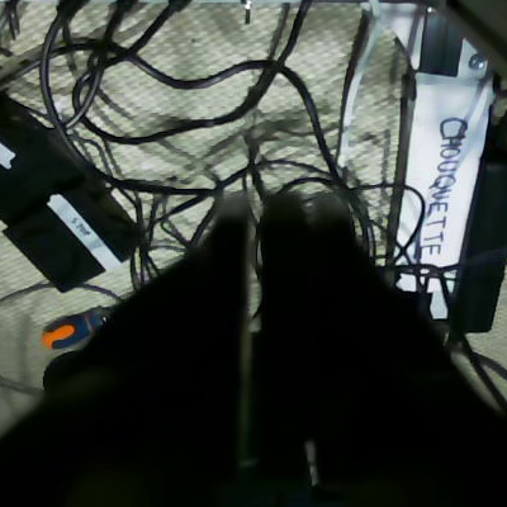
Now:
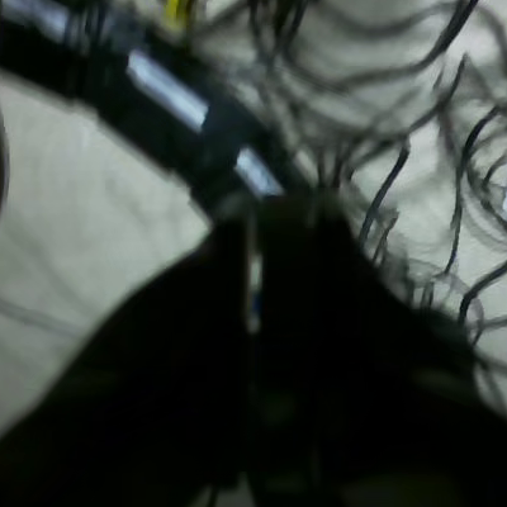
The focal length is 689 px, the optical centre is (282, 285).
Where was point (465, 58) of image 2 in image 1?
[273, 116]
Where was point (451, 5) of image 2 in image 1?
[259, 65]
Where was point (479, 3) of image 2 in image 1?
[285, 66]
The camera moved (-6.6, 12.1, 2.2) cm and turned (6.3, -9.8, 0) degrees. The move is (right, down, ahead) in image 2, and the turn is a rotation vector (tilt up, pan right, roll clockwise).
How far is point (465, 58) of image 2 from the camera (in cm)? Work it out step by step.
Match in image 1: (273, 116)
Lens distortion: small
Without the rotation = (273, 116) rotated by (-6.3, 9.8, 0) degrees = (391, 193)
Disparity in y = 193 - 58 = 135 px
Pixels from centre = 193 - 285 = -92 px
Depth = (focal length × move down - pixels from centre × move ahead) / disparity = (689 × 12.1 - (-92) × 2.2) / 135 = (8336.9 - (-202.4)) / 135 = 8539.3 / 135 = 63.3 cm
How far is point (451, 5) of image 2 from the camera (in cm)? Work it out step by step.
Match in image 1: (259, 65)
Lens distortion: small
Without the rotation = (259, 65) rotated by (-6.3, 9.8, 0) degrees = (377, 145)
Disparity in y = 145 - 5 = 140 px
Pixels from centre = 145 - 285 = -140 px
Depth = (focal length × move down - pixels from centre × move ahead) / disparity = (689 × 12.1 - (-140) × 2.2) / 140 = (8336.9 - (-308)) / 140 = 8644.9 / 140 = 61.7 cm
